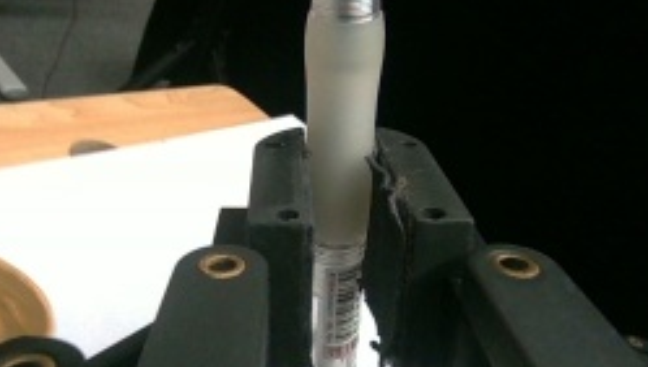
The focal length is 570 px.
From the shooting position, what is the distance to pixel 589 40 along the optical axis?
3.483ft

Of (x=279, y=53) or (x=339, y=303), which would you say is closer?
(x=339, y=303)

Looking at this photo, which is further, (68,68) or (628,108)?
(68,68)

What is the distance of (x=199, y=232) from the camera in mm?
408

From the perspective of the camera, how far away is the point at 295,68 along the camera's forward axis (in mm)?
1393

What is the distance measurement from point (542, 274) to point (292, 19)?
1365 mm

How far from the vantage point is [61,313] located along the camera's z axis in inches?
11.80

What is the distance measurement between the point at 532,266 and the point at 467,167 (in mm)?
1180

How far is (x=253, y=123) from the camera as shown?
24.66 inches

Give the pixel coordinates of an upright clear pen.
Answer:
(342,108)

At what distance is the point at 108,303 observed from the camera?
1.052 feet

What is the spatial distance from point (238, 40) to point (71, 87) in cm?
54.6

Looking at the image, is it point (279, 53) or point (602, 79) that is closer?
point (602, 79)

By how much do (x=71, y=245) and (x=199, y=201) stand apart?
4.52 inches

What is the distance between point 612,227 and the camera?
43.50 inches

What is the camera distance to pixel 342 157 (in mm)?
95

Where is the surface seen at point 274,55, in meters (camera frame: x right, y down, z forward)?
(-0.128, -0.325, 1.421)

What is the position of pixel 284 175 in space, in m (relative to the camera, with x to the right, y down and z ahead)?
(-0.006, -0.001, 0.088)
